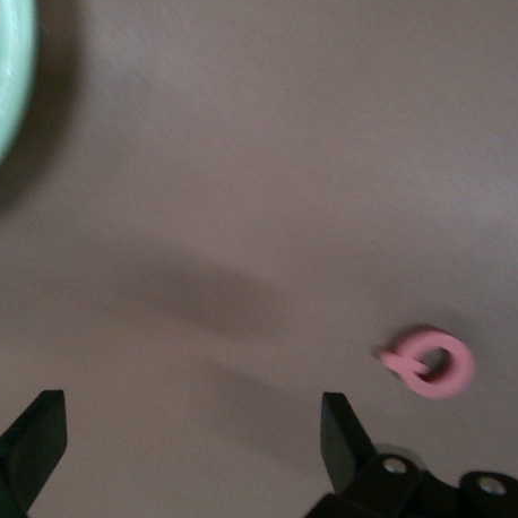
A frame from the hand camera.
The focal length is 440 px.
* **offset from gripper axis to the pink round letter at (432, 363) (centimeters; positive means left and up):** (-11, +0)
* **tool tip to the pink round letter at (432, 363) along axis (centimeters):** 5
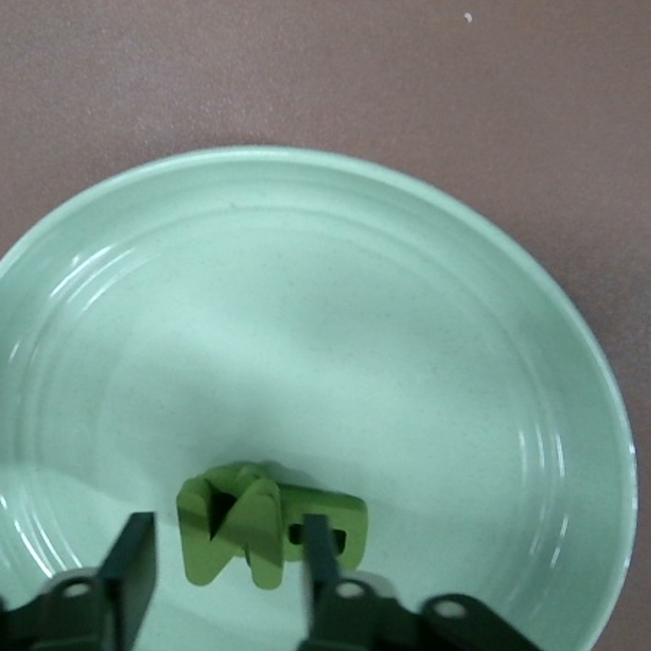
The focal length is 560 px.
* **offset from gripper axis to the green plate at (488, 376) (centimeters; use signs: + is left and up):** (-8, +6)
